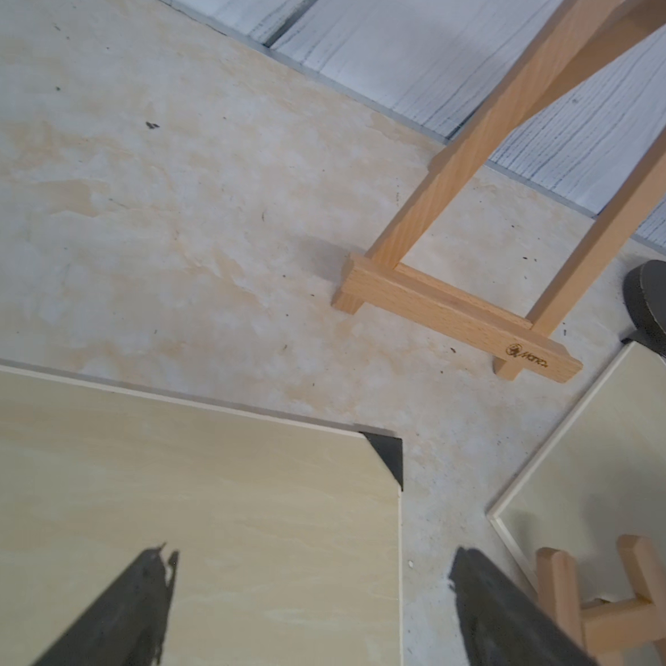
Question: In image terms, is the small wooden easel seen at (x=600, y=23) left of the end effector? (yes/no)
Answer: no

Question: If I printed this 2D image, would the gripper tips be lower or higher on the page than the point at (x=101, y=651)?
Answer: In the 2D image, the gripper tips appear higher than the point at (x=101, y=651).

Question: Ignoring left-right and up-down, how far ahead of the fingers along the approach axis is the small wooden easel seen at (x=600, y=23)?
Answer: 0.170 m or so.

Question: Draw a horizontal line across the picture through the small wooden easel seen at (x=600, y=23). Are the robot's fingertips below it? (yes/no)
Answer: Yes.

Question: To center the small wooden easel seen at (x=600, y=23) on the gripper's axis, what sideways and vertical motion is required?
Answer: Go 0.145 m to the right and 0.135 m up.

